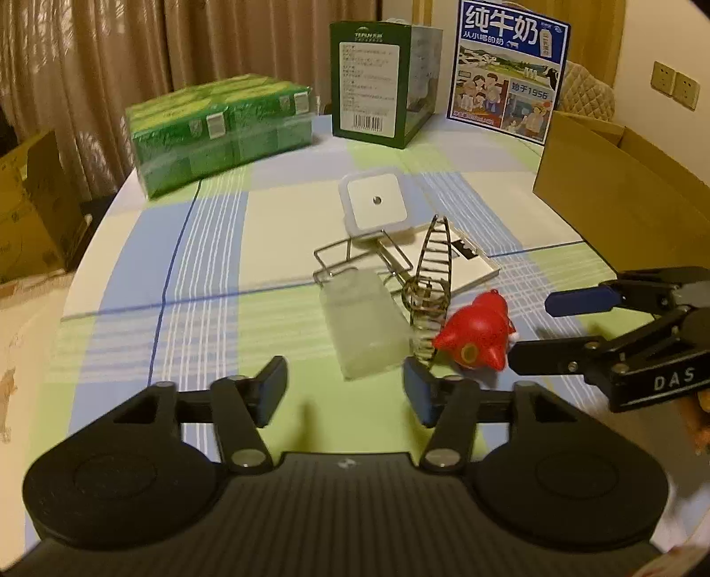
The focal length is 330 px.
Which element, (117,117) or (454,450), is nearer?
(454,450)

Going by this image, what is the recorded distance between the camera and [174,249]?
310mm

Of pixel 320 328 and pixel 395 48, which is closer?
pixel 320 328

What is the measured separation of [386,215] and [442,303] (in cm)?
9.9

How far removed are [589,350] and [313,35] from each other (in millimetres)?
1411

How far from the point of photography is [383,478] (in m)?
0.055

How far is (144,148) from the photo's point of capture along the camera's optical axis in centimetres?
32.8

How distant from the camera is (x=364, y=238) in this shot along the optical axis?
12.49 inches

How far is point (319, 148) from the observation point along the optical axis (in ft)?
1.570

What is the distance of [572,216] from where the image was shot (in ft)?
1.141

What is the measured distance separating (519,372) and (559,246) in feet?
0.826

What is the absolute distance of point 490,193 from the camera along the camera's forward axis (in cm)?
39.9

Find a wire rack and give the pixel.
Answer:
(355, 258)

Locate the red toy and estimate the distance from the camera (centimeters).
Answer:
(475,337), 19.6 centimeters

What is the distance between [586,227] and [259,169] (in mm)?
439

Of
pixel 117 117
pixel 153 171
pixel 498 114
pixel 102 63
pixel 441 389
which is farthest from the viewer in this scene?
pixel 117 117

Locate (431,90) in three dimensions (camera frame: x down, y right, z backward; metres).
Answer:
(-0.379, 0.167, -0.560)

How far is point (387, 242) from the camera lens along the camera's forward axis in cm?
31.6

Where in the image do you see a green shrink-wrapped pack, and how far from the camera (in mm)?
(222, 133), 385 mm

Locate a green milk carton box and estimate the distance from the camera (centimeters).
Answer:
[382,84], 42.2 centimeters

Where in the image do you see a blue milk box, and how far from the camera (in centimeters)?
(506,71), 49.5 centimeters

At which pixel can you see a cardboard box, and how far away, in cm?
(621, 187), 25.6 cm

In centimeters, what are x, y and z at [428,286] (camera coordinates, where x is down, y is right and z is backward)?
(0.3, 6.6, -25.8)
